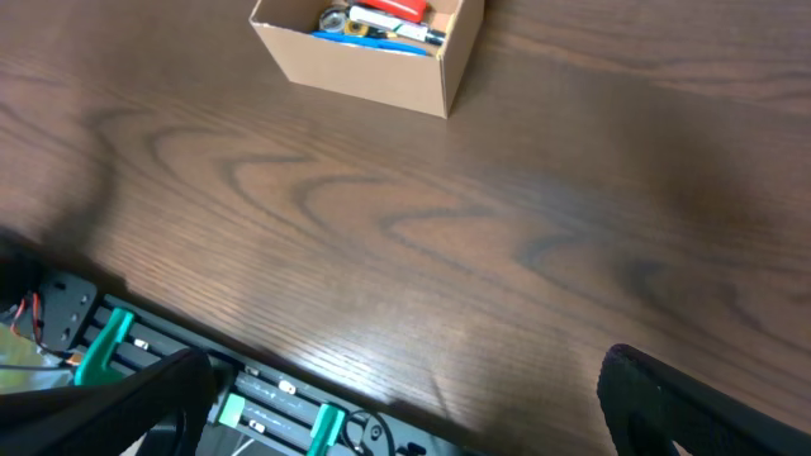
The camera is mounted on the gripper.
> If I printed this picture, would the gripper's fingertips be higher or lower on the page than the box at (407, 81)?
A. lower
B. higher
A.
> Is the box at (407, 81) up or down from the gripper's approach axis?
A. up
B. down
A.
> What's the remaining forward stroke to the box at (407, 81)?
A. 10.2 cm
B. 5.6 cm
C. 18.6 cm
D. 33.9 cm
D.
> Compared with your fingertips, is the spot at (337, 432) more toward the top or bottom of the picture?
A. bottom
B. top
A.
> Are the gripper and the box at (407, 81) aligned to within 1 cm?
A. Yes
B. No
B.
